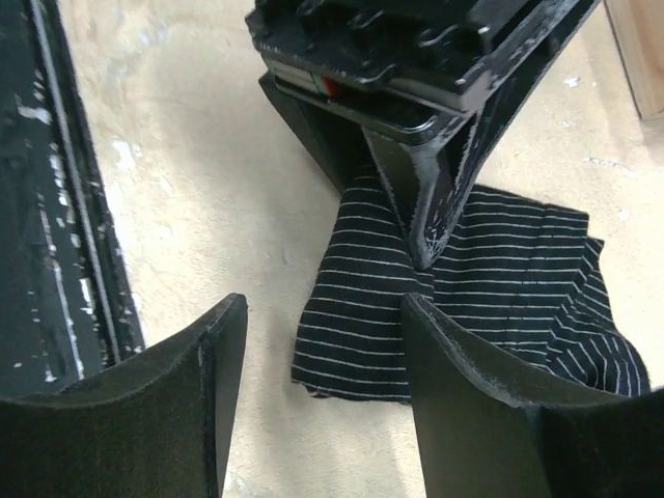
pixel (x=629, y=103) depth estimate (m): 0.230
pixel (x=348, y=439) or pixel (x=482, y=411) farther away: pixel (x=348, y=439)
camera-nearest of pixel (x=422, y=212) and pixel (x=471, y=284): pixel (x=422, y=212)
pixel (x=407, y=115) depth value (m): 0.103
